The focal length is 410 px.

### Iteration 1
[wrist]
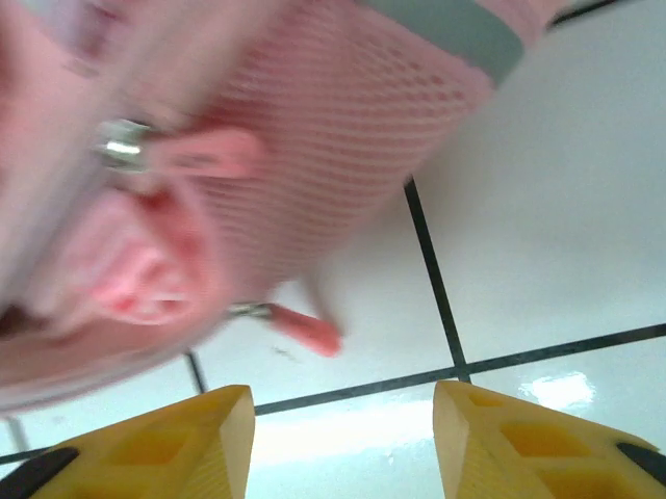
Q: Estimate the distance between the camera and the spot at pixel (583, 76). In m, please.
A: Approximately 0.122 meters
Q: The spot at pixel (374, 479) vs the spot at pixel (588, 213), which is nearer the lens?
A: The spot at pixel (588, 213)
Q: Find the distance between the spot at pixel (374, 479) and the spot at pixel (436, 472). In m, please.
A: Approximately 0.023 meters

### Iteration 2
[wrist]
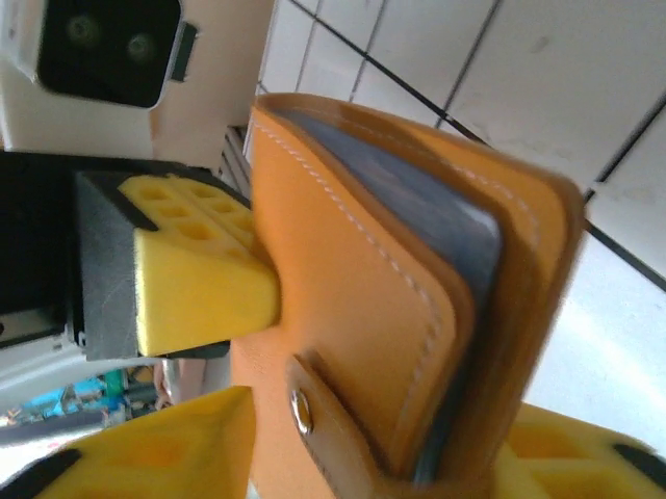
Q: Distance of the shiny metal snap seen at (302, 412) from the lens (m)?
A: Approximately 0.087 meters
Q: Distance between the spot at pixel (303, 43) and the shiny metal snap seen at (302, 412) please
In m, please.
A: Approximately 0.390 meters
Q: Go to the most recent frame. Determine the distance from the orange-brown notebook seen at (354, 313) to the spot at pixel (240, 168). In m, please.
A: Approximately 0.520 meters

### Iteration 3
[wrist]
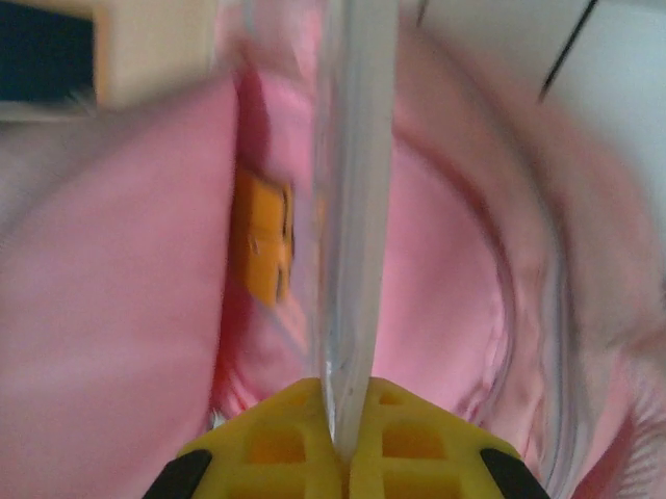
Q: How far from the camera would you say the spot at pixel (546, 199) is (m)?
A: Approximately 0.213 meters
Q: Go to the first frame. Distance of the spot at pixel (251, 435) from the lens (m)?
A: Approximately 0.092 meters

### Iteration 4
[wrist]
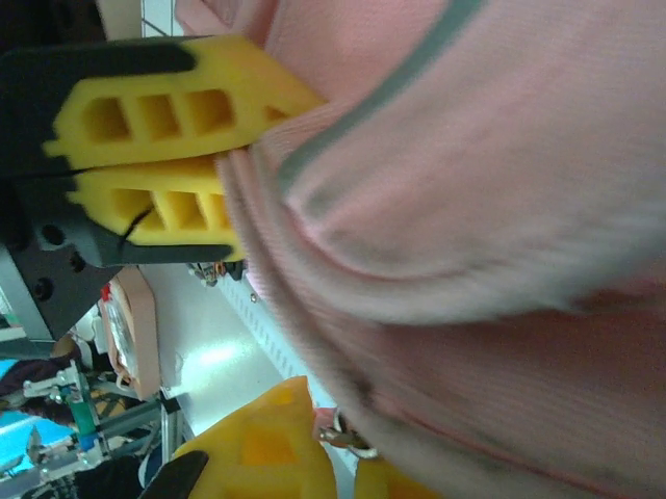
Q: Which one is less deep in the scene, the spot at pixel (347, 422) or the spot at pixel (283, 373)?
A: The spot at pixel (347, 422)
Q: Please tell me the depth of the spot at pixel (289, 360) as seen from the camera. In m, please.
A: Approximately 0.381 meters

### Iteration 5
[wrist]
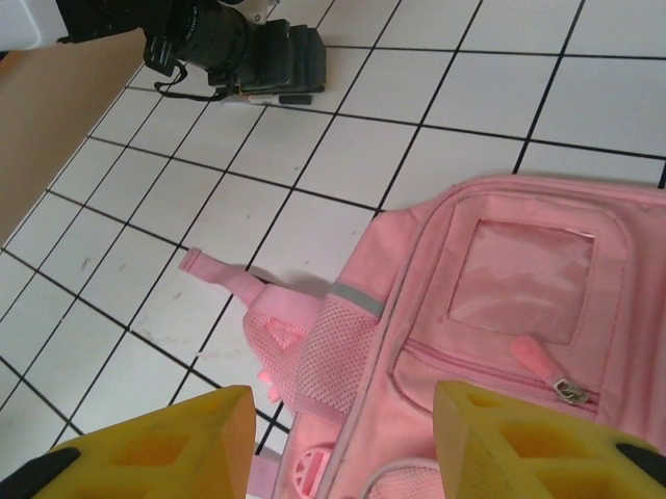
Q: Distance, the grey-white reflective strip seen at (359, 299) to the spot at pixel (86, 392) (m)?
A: Approximately 0.304 meters
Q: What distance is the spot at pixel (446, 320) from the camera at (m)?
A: Approximately 0.248 meters
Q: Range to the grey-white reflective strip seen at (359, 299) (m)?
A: Approximately 0.291 meters

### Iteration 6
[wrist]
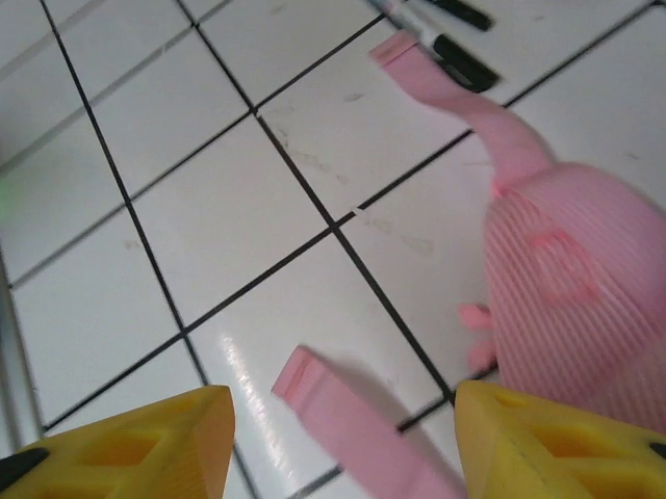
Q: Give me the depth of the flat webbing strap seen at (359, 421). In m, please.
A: Approximately 0.182 meters
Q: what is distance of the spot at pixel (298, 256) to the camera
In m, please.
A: Approximately 0.220 meters
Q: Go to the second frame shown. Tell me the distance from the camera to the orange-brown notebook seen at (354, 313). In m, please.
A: Approximately 0.072 meters
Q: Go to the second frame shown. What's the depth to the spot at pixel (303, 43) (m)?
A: Approximately 0.395 meters
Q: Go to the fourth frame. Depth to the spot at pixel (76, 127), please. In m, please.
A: Approximately 0.094 meters
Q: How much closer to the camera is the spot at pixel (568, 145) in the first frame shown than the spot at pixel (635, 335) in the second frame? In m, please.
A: 0.034 meters
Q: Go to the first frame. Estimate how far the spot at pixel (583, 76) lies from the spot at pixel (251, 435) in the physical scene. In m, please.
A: Approximately 0.136 meters
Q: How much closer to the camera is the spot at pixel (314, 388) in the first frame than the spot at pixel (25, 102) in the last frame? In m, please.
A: 0.173 meters
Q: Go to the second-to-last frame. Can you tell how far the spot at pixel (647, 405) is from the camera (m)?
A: Approximately 0.188 meters
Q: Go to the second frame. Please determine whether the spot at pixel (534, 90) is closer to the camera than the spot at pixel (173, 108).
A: Yes
